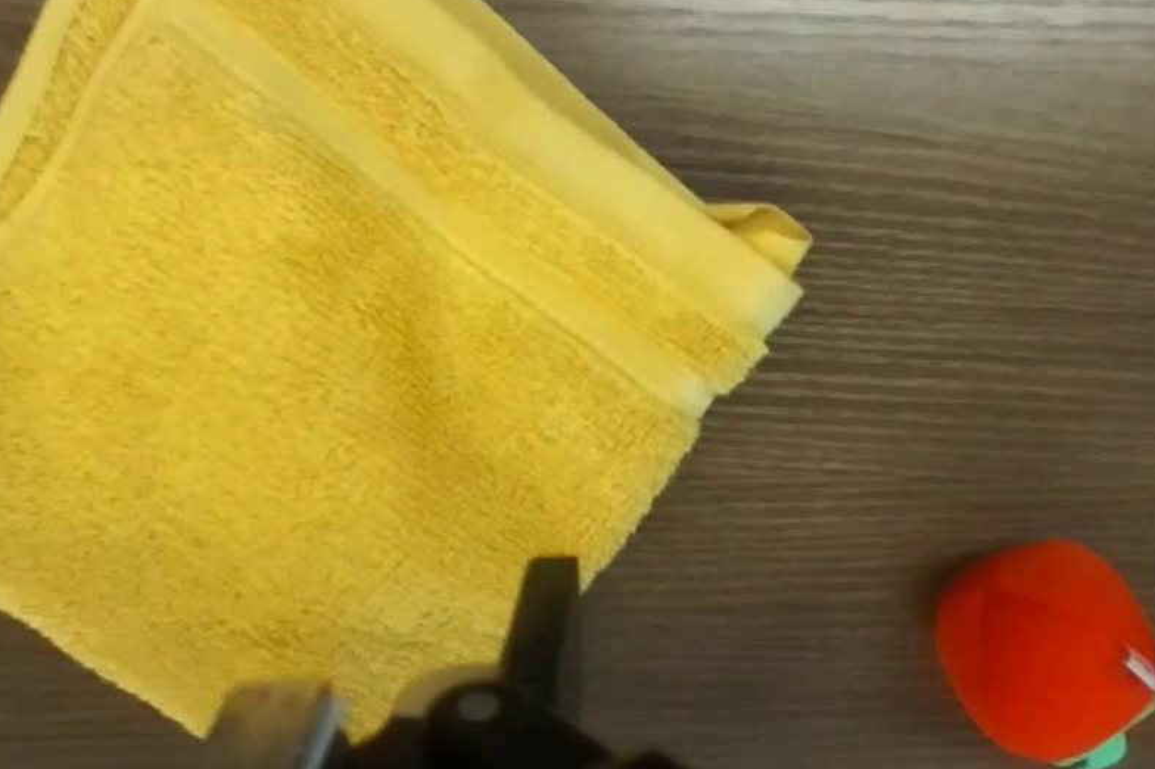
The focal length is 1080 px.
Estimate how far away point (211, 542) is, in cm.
25.3
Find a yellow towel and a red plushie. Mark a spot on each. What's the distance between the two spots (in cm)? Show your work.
Yellow towel: at (298, 336), depth ≈ 25.0 cm
Red plushie: at (1043, 631), depth ≈ 26.1 cm
Offset across the image ≈ 18.9 cm
Depth offset = 26.1 - 25.0 = 1.1 cm
Total distance = √(offset across the image² + depth offset²) = √(18.9² + 1.1²) = 18.9 cm
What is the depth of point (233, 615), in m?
0.254
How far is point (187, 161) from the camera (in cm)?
24.1
